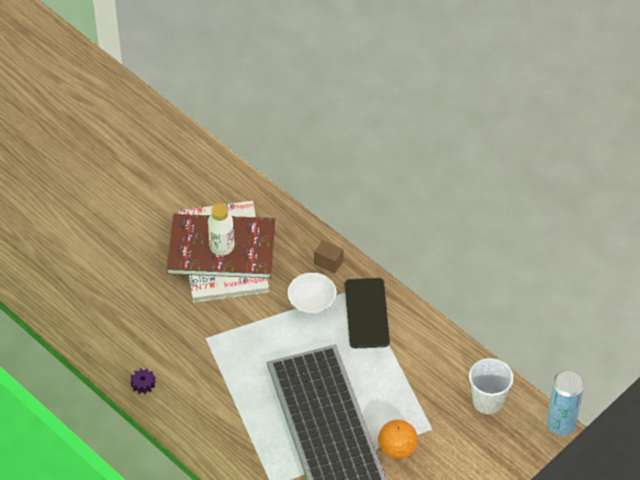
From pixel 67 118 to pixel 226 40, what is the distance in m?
1.46

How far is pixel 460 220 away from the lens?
4996 millimetres

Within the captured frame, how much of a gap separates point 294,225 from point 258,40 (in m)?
1.65

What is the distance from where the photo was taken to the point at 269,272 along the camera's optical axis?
3.69m

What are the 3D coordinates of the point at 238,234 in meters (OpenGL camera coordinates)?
(-0.151, 0.010, -3.742)

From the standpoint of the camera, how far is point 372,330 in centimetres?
363.8

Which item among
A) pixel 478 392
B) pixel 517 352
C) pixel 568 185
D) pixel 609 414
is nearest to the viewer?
pixel 609 414

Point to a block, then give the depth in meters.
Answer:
[328,256], 3.700 meters

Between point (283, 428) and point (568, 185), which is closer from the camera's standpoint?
point (283, 428)

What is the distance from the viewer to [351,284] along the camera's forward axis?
3.70m

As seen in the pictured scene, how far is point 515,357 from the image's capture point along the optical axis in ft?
15.58

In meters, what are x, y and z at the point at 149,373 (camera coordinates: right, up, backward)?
(-0.302, -0.237, -3.568)

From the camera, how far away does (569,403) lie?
3.43 m

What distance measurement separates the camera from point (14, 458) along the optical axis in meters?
3.51

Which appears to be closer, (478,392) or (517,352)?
(478,392)

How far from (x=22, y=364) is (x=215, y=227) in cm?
123.7

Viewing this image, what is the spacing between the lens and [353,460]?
11.363ft

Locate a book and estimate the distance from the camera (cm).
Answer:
(236, 263), 370.2 cm

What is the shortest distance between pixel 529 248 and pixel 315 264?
1.32 meters
